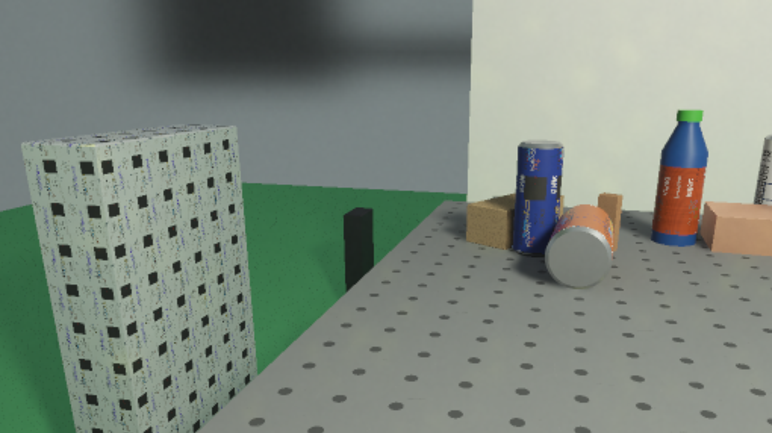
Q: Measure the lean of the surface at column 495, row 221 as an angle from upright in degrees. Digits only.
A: 0
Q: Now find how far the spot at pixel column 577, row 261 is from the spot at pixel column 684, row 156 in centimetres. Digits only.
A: 25.5
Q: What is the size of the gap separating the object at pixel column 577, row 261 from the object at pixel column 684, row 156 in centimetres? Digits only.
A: 11.7
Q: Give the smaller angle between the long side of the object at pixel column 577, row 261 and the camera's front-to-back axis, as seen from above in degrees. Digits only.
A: 21
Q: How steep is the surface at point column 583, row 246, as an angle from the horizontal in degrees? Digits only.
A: 90
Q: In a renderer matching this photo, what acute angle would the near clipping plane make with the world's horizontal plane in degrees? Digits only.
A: 77
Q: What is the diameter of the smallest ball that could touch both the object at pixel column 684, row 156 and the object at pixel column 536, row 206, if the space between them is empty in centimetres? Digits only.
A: 14.9
